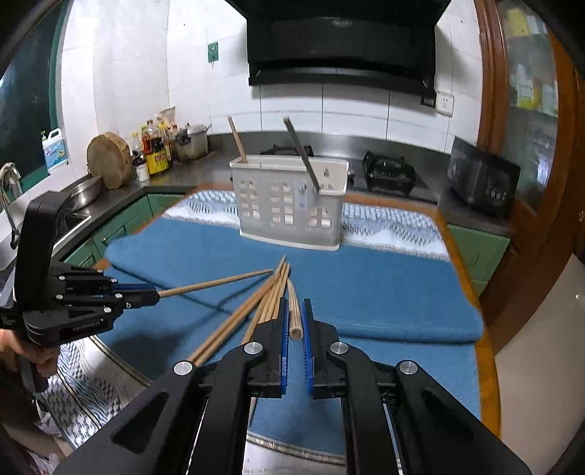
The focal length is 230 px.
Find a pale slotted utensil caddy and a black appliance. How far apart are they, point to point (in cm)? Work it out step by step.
Pale slotted utensil caddy: pixel (281, 208), depth ≈ 36.4 cm
Black appliance: pixel (474, 174), depth ≈ 55.0 cm
Gap across the image ≈ 67.3 cm
Depth gap = 55.0 - 36.4 = 18.6 cm
Straight-line distance = √(gap across the image² + depth gap²) = √(67.3² + 18.6²) = 69.8 cm
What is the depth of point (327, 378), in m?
0.069
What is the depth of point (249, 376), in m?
0.069
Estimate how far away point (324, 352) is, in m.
0.080
